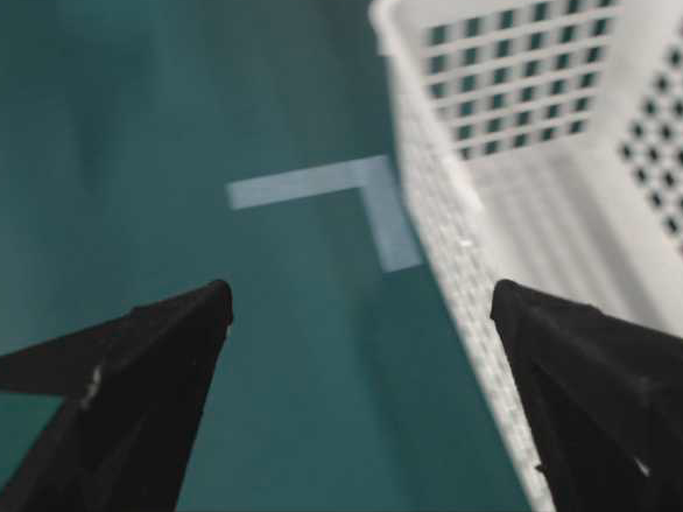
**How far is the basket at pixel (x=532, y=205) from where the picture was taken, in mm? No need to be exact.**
Roughly 390 millimetres from the viewpoint.

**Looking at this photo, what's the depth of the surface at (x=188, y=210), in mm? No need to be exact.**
It's 401 millimetres away.

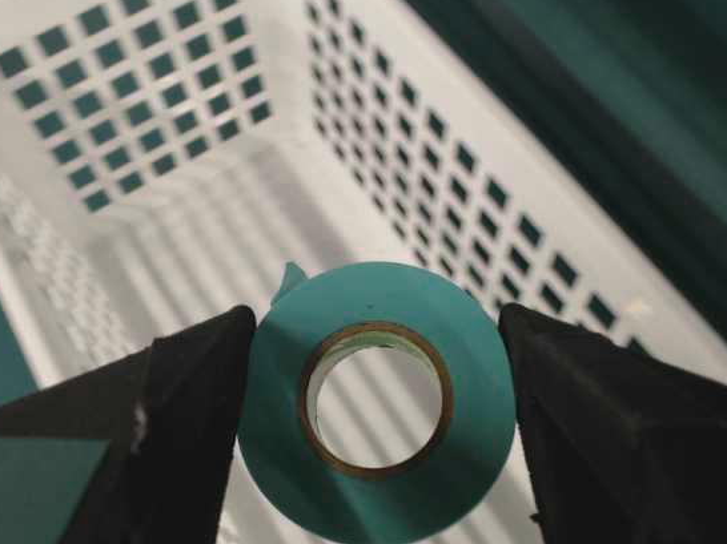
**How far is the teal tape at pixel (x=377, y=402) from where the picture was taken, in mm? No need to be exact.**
Roughly 327 millimetres from the viewpoint.

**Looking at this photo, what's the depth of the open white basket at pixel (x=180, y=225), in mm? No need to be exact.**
It's 373 millimetres away.

